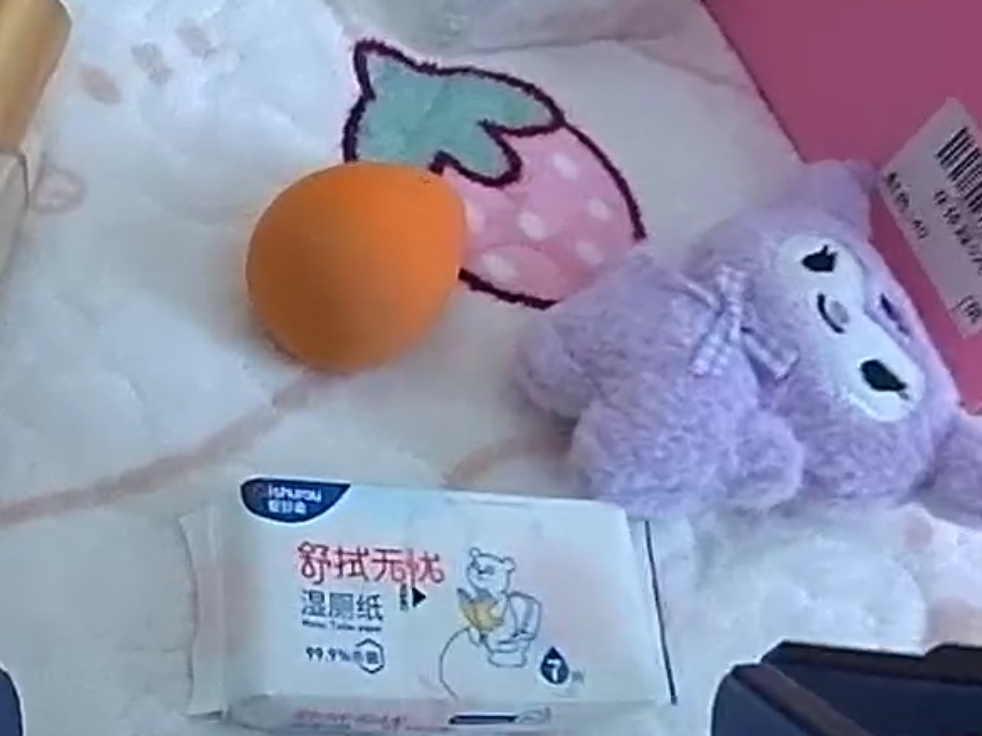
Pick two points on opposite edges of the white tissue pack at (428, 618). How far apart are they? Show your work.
Real span ≈ 4.4 cm
Endpoints: (428, 491), (428, 730)
Span in pixels = 730 − 491 = 239 px
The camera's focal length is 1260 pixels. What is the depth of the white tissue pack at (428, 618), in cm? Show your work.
Distance from the camera = focal length × real span ÷ span in pixels = 1260 × 4.4 ÷ 239 = 23.2 cm
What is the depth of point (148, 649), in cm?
22.2
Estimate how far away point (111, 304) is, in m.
0.25
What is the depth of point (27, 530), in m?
0.23
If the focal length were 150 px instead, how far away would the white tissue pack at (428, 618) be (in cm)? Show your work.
Distance from the camera = focal length × real span ÷ span in pixels = 150 × 4.4 ÷ 239 = 2.8 cm
